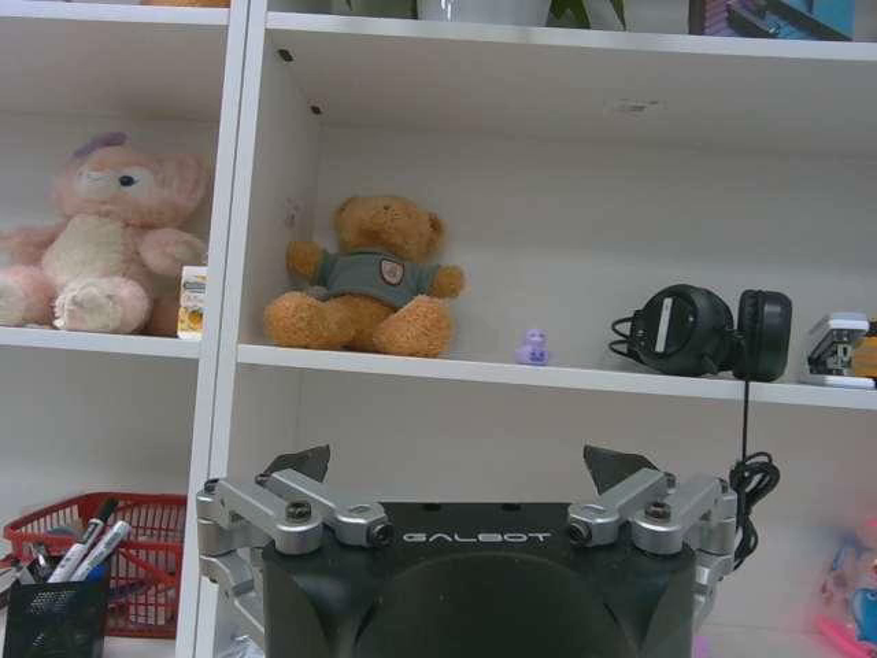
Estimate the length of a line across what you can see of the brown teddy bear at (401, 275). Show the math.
Real size ≈ 21.9 cm
Opposite edges: (289, 267), (464, 281)
Size in pixels = √((464 - 289)² + (281 - 267)²) = 176 px
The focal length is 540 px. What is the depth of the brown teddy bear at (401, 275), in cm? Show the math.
Depth = focal length · real size / size in pixels = 540 · 21.9 / 176 = 67.2 cm
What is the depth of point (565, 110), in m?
0.669
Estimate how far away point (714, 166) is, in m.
0.753
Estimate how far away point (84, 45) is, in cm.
59.7
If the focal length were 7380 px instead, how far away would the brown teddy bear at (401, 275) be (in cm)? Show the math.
Depth = focal length · real size / size in pixels = 7380 · 21.9 / 176 = 918.3 cm
